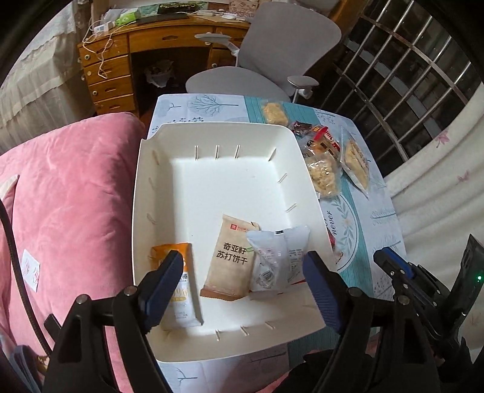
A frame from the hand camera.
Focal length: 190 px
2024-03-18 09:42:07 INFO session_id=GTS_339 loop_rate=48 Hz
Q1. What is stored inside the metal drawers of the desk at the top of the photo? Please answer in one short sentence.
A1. The desk drawers are wooden rather than metal, and their contents are not visible.

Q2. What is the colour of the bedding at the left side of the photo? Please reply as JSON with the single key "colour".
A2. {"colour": "pink"}

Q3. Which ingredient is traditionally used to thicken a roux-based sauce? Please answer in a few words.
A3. Wheat flour, cooked in fat.

Q4. For my lab report, what is the width of the tan cracker packet at pixel <229, 259>? Reply in plain English.
A4. Approximately 6.0cm.

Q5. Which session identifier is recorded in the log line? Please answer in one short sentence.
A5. The recorded session identifier is GTS_339.

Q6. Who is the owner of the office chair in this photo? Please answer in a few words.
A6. The photo cannot show that.

